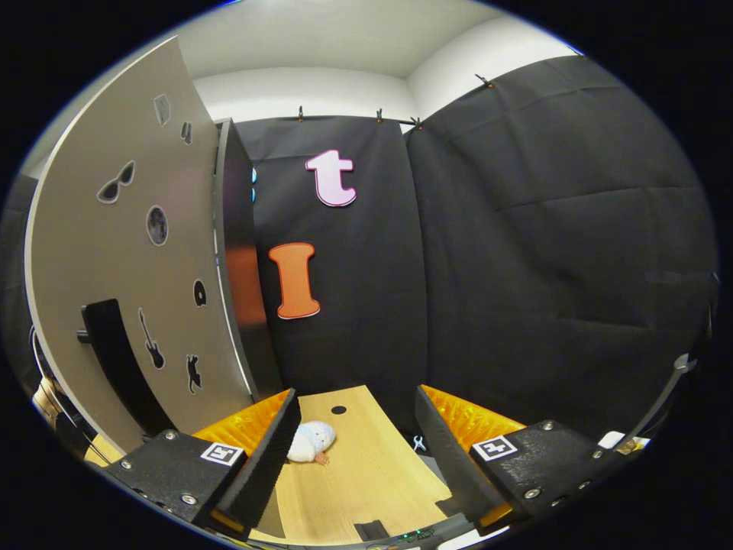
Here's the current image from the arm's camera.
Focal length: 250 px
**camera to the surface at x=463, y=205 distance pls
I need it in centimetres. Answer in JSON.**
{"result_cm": 81.2}

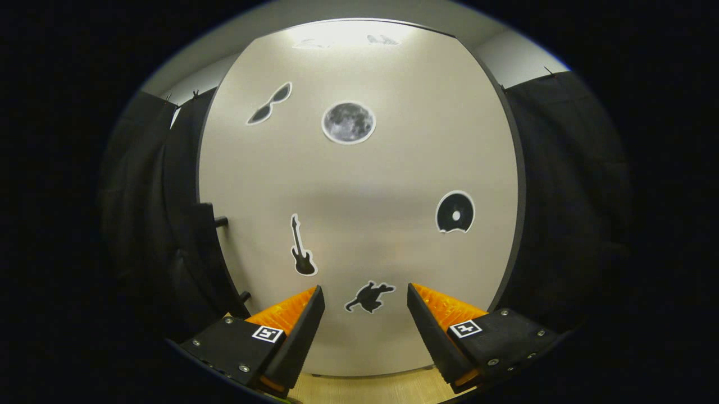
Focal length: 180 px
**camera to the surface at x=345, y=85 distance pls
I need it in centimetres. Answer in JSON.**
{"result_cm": 13.8}

